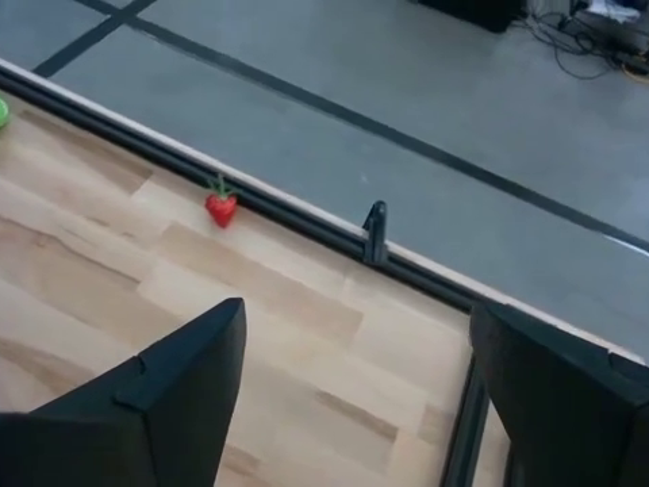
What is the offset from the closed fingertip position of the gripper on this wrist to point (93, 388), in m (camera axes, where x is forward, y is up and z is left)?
(-0.046, -0.002, 0.045)

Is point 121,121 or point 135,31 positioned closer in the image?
point 121,121

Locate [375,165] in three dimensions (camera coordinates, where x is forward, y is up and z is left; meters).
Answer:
(1.787, 0.316, -0.207)

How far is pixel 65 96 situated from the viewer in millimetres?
513

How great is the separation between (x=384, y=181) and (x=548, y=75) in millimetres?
1382

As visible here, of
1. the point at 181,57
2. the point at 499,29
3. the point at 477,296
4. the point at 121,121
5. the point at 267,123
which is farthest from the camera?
the point at 499,29

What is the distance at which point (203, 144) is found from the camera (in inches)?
65.45

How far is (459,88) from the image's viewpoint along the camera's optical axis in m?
2.181

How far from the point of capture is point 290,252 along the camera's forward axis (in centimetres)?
47.3

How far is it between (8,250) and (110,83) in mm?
1573

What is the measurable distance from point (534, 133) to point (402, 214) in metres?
0.937

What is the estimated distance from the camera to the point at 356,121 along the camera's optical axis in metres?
1.905

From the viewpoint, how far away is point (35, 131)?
49.5cm

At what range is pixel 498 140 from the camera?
2024 millimetres

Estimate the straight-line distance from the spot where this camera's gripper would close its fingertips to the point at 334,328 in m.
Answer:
0.335

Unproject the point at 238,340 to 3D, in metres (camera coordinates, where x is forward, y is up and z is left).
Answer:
(0.097, -0.021, 0.019)

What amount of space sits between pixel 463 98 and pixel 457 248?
2.984 feet

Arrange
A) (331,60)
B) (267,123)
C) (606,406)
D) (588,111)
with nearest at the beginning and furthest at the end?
(606,406) → (267,123) → (331,60) → (588,111)

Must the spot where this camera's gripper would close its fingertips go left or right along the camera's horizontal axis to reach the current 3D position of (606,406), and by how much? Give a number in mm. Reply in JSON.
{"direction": "right", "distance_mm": 29}

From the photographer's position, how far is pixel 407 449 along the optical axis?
15.35 inches

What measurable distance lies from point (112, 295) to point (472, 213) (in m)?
1.561

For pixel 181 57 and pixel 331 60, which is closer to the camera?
pixel 181 57

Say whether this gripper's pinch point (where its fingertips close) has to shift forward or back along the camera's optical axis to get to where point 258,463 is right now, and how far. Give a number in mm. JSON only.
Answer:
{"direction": "forward", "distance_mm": 255}

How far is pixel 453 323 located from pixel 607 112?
2435 mm

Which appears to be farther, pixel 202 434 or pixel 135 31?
pixel 135 31

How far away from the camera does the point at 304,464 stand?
1.211 ft

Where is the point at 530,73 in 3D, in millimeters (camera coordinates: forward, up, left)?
(2379, 931, -1132)
